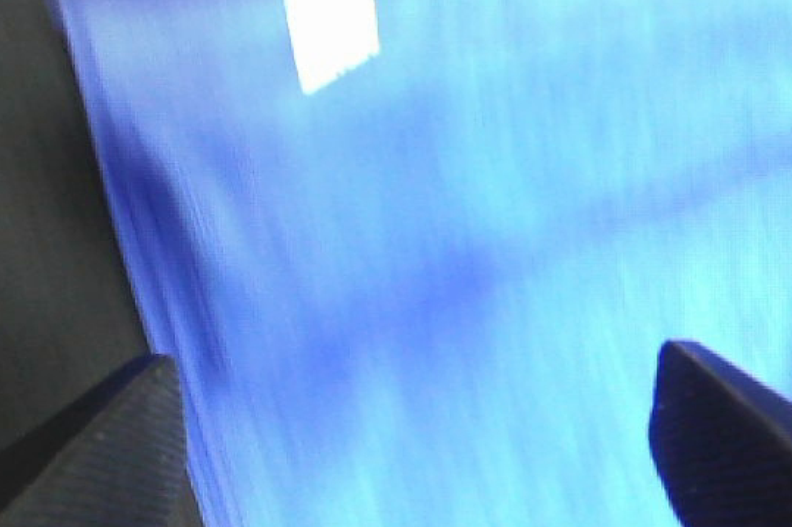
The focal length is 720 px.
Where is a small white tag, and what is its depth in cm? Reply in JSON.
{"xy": [329, 25], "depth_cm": 20.8}
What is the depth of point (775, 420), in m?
0.090
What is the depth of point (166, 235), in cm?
18.4
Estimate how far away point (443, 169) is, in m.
0.219
